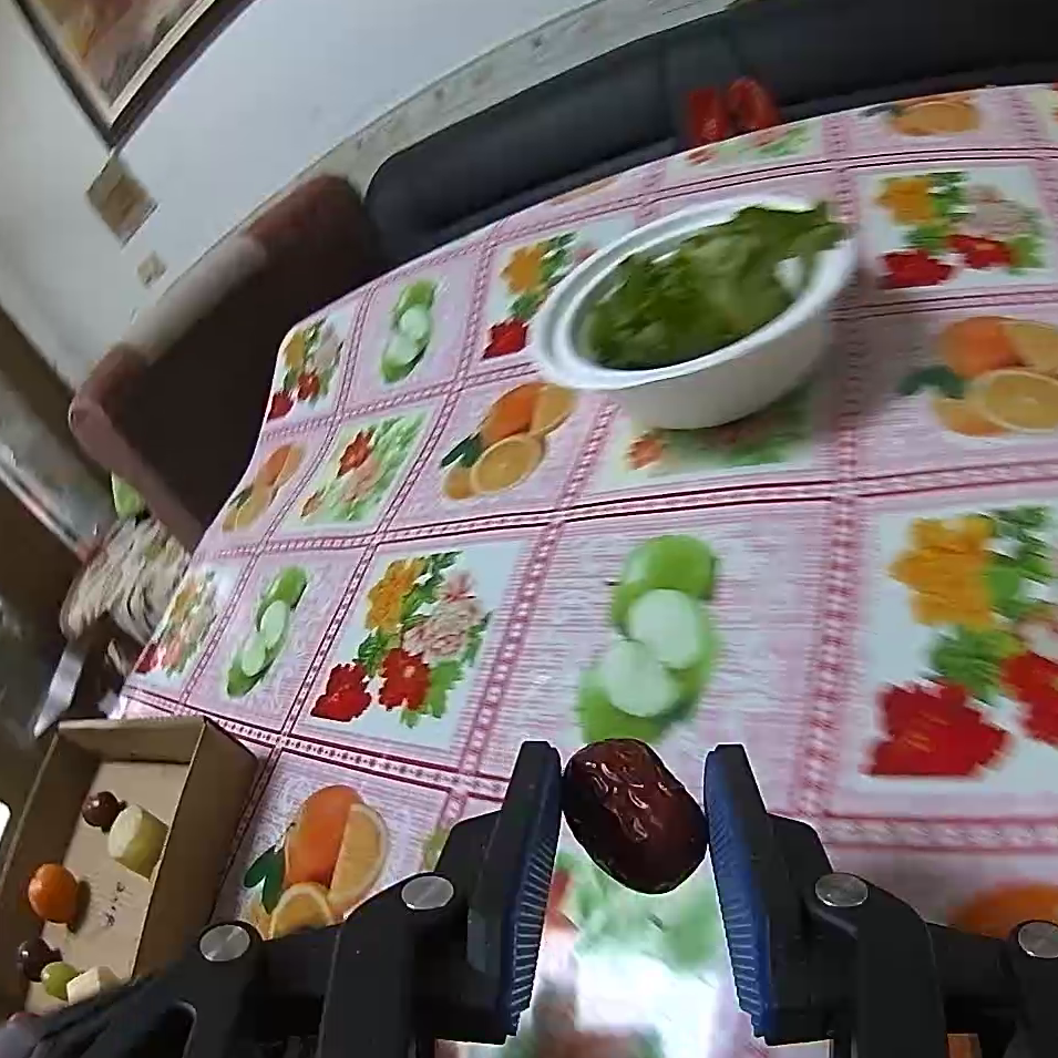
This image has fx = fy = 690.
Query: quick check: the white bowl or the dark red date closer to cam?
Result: dark red date
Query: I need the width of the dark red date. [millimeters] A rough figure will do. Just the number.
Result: 21
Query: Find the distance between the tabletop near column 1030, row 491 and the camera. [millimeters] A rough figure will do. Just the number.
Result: 201
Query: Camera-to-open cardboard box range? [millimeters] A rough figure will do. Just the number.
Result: 262
